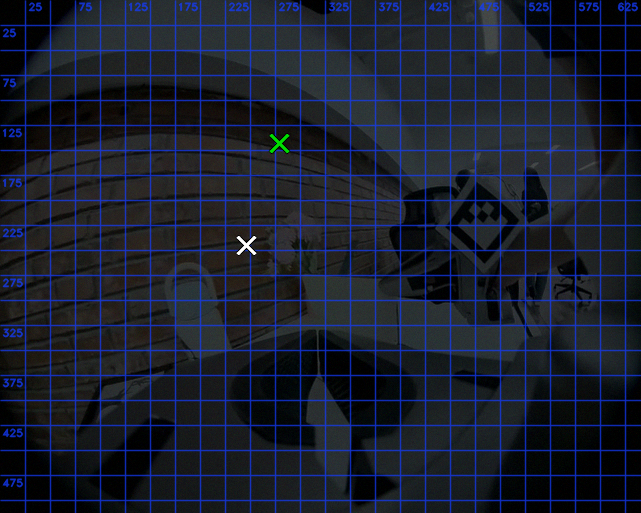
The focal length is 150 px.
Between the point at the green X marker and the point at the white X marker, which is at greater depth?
point at the green X marker
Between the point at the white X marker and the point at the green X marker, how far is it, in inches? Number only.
13.8
